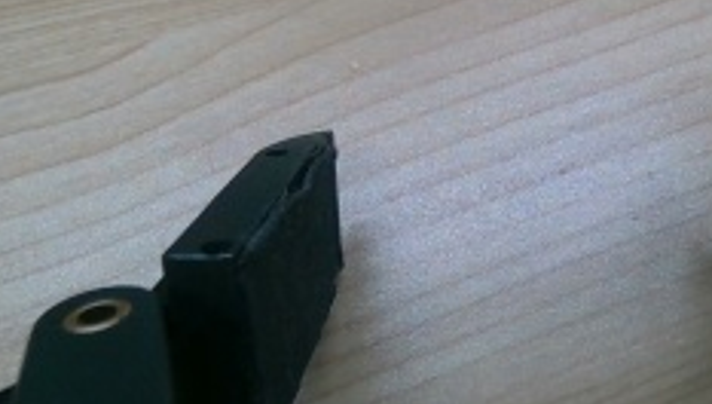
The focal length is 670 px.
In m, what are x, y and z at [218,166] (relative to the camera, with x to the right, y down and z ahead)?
(-0.023, -0.006, 0.122)

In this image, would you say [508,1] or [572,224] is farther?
[508,1]

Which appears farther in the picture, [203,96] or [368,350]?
[203,96]

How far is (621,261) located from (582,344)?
0.050 ft

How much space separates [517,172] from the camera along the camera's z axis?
11.3 centimetres

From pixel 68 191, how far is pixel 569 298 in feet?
0.285

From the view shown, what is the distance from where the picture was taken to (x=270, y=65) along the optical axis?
13.0cm

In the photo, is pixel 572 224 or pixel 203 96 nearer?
pixel 572 224

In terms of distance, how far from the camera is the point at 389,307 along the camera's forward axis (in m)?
0.107

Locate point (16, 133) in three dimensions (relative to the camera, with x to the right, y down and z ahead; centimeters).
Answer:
(-6.0, -1.3, 13.1)

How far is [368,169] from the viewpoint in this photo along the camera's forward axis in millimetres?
118

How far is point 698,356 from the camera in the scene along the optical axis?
0.096 meters

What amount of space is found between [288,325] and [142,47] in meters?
0.080

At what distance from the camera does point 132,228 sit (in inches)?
4.71

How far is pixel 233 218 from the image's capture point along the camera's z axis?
7.4cm

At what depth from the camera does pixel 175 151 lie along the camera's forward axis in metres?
0.125

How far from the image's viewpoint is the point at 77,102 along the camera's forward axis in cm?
13.2

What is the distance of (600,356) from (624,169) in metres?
0.033

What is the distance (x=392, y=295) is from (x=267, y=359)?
3.8 cm

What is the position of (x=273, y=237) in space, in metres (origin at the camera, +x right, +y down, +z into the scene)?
(-0.008, 0.004, 0.074)

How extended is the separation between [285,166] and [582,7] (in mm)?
76
